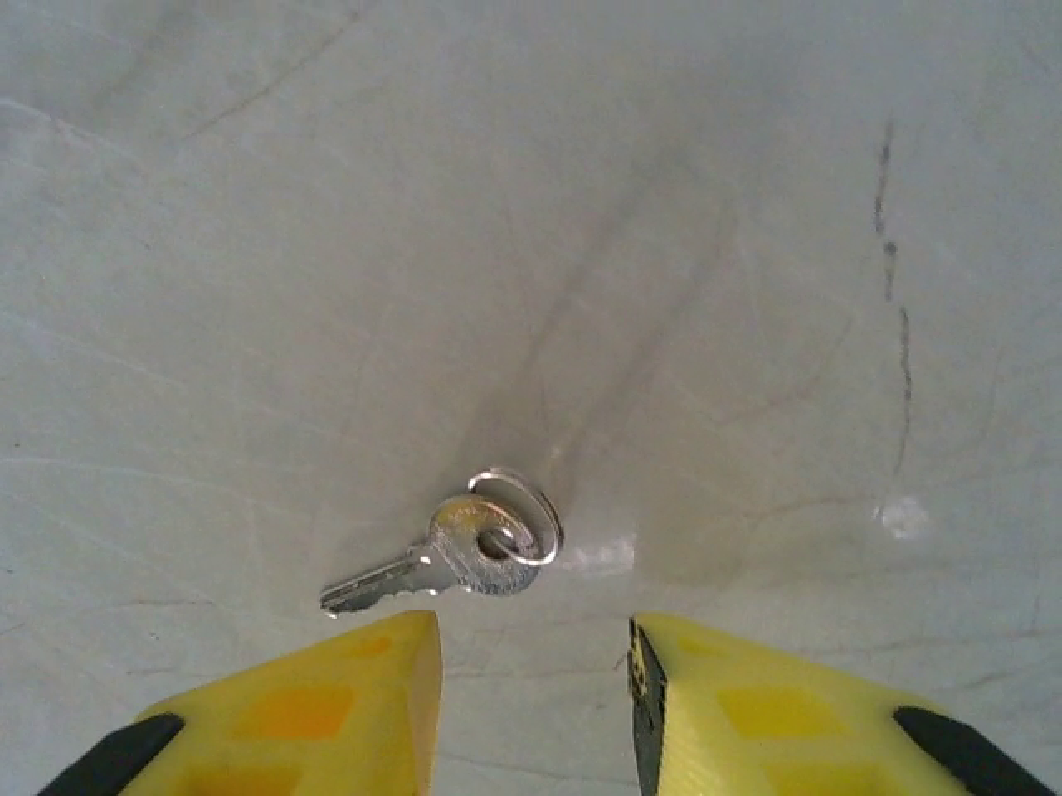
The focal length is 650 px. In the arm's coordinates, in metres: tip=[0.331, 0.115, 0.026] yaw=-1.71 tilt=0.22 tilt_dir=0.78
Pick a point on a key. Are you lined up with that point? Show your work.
Key: pixel (448, 559)
Where the gripper would land: (549, 584)
Offset right in the image ~ -0.018 m
Offset up in the image ~ 0.003 m
Image right, in the arm's axes = (cos(yaw), sin(yaw)) = (cos(-1.71), sin(-1.71)) = (-0.139, -0.990)
Image up, in the arm's axes = (-sin(yaw), cos(yaw)) = (0.990, -0.139)
Move = offset right * image right + offset up * image up = -0.018 * (-0.139, -0.990) + 0.003 * (0.990, -0.139) = (0.005, 0.017) m
Goal = tip + move = (0.331, 0.115) + (0.005, 0.017) = (0.336, 0.132) m
Distance to move = sqrt(0.005**2 + 0.017**2) = 0.018 m
Lined up (within 0.02 m)? 0.018 < 0.02, so yes
